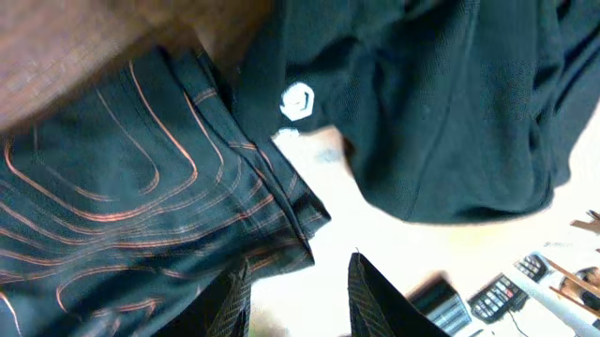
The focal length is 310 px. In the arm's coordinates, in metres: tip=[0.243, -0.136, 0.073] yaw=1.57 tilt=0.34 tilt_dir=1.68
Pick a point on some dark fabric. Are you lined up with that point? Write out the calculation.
Dark fabric: at (453, 82)
Going straight down, the gripper lands at: (246, 172)
Error right in the picture ≈ 0.089 m
Error up in the picture ≈ 0.052 m
Picture right, in the arm's axes = (cos(yaw), sin(yaw)) = (cos(1.57), sin(1.57)) = (0.001, 1.000)
Picture up, in the arm's axes = (-sin(yaw), cos(yaw)) = (-1.000, 0.001)
Move = error right × picture right + error up × picture up = 0.089 × (0.001, 1.000) + 0.052 × (-1.000, 0.001) = (-0.052, 0.089) m
New position = tip + move = (0.243, -0.136) + (-0.052, 0.089) = (0.191, -0.047) m
Length of the move = √((-0.052)² + 0.089²) = 0.103 m
Lined up (within 0.02 m)? 0.103 ≥ 0.02, so no
